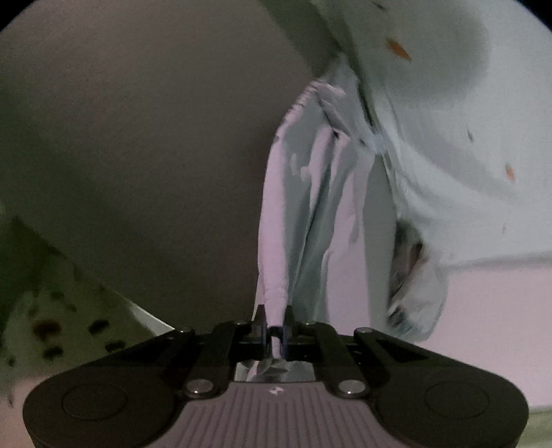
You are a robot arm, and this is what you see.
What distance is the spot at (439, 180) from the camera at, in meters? The camera is separated from the spot at (439, 180) by 0.719 meters.
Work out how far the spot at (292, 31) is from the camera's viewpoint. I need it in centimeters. Seen from the camera, the spot at (292, 31) lies at a depth of 34.3 centimeters.
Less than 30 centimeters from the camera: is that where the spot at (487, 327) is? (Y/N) N
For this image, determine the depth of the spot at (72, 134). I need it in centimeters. The spot at (72, 134) sits 12.1 centimeters from the camera.
